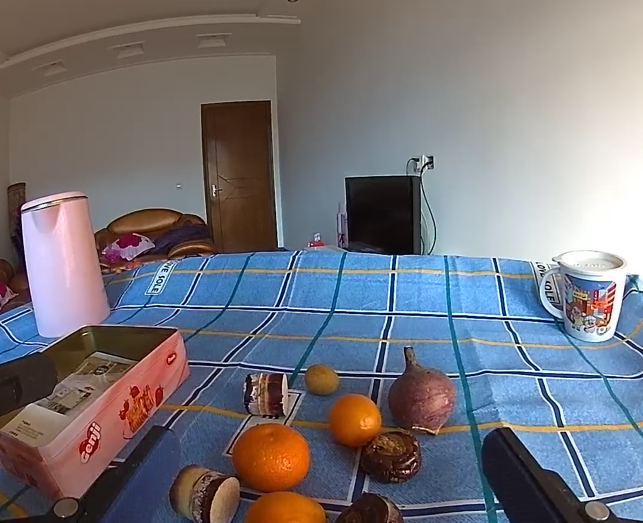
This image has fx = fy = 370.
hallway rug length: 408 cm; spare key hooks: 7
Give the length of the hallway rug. 408 cm
When you look at this photo, can you tell me which of the two, the open pink tin seen at (98, 408) or the point at (68, 491), is positioned farther away from the camera that took it? The open pink tin seen at (98, 408).
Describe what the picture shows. A table with a blue checked cloth holds a pink jug, an open pink tin, a mug, some orange fruit and other produce, with a sofa, a door and a black screen in the room behind.
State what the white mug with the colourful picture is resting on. The mug is on the blue checked tablecloth.
Need depth of the desk seen at (593, 390) from the camera. In m, please. About 0.255m.
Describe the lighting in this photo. Soft daylight, brighter on the right
